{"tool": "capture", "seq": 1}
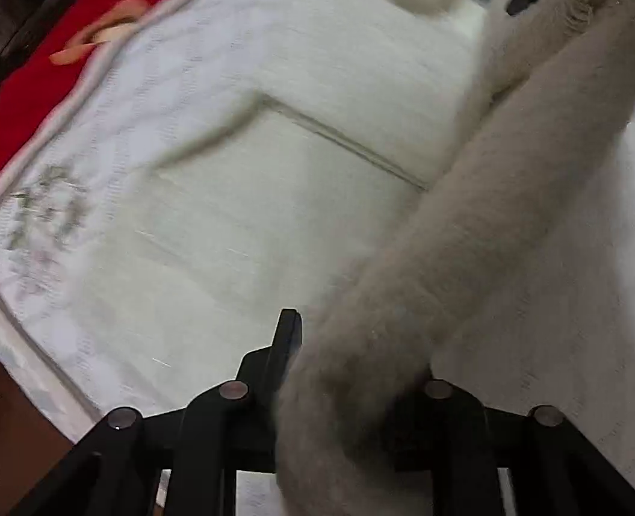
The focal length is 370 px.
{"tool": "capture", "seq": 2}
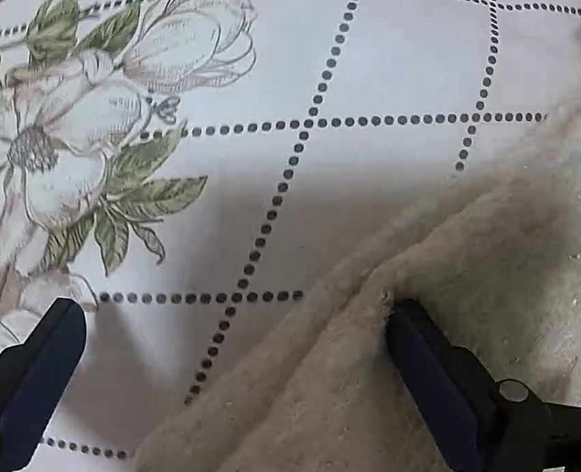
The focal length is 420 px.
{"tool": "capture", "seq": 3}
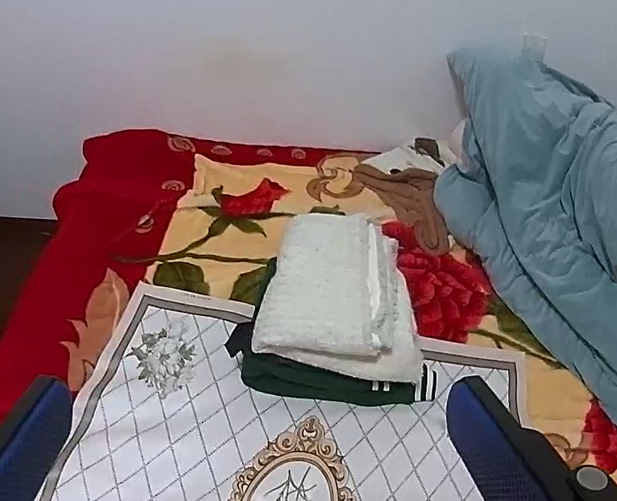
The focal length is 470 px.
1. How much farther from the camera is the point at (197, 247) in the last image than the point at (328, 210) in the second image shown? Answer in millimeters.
942 mm
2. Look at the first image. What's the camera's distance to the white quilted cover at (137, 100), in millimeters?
approx. 348 mm
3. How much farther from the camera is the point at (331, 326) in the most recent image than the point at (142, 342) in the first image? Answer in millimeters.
395 mm
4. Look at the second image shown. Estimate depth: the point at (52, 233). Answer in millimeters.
approx. 126 mm
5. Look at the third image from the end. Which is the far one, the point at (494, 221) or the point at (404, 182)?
the point at (404, 182)
